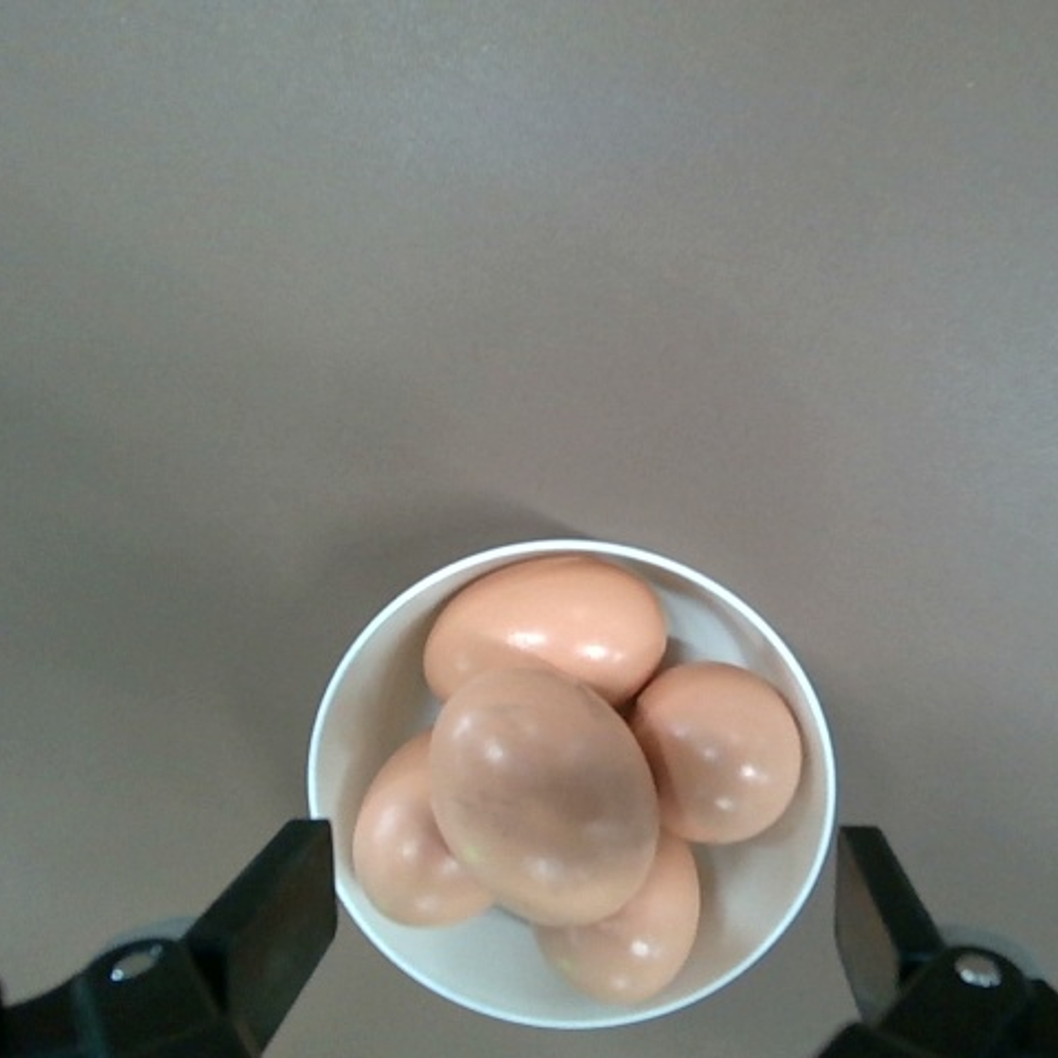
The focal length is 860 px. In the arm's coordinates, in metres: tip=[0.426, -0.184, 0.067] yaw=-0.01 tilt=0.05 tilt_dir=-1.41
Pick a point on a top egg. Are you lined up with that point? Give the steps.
Top egg: pixel (541, 796)
Going straight down, the gripper lands at: (592, 842)
Error right in the image ≈ -0.009 m
Error up in the image ≈ 0.011 m
Image right, in the arm's axes = (cos(yaw), sin(yaw)) = (cos(-0.01), sin(-0.01)) = (1.000, -0.010)
Image up, in the arm's axes = (-sin(yaw), cos(yaw)) = (0.010, 1.000)
Move = error right × image right + error up × image up = -0.009 × (1.000, -0.010) + 0.011 × (0.010, 1.000) = (-0.009, 0.011) m
Goal = tip + move = (0.426, -0.184) + (-0.009, 0.011) = (0.417, -0.173) m
Length of the move = √((-0.009)² + 0.011²) = 0.014 m
Lined up (within 0.02 m)? 0.014 < 0.02, so yes
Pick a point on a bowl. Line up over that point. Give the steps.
Bowl: pixel (358, 730)
Going straight down, the gripper lands at: (592, 842)
Error right in the image ≈ -0.056 m
Error up in the image ≈ 0.007 m
Image right, in the arm's axes = (cos(yaw), sin(yaw)) = (cos(-0.01), sin(-0.01)) = (1.000, -0.010)
Image up, in the arm's axes = (-sin(yaw), cos(yaw)) = (0.010, 1.000)
Move = error right × image right + error up × image up = -0.056 × (1.000, -0.010) + 0.007 × (0.010, 1.000) = (-0.056, 0.008) m
Goal = tip + move = (0.426, -0.184) + (-0.056, 0.008) = (0.370, -0.176) m
Length of the move = √((-0.056)² + 0.008²) = 0.057 m
Lined up already (within 0.02 m)? 0.057 ≥ 0.02, so no
